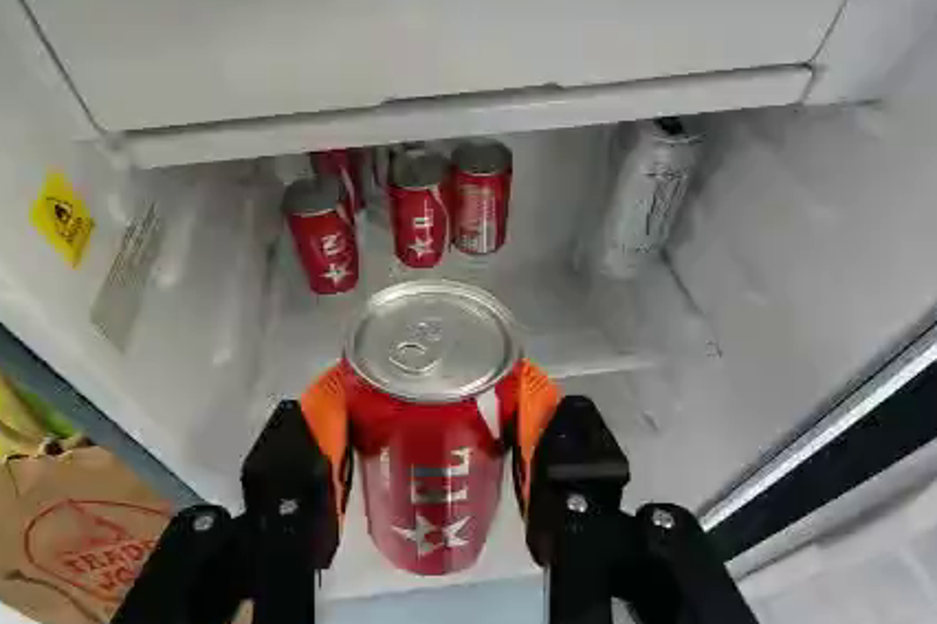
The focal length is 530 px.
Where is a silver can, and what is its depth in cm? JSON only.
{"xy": [652, 187], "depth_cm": 41.6}
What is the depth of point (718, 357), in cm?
42.5
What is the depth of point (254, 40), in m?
0.197
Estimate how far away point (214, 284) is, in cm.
36.0
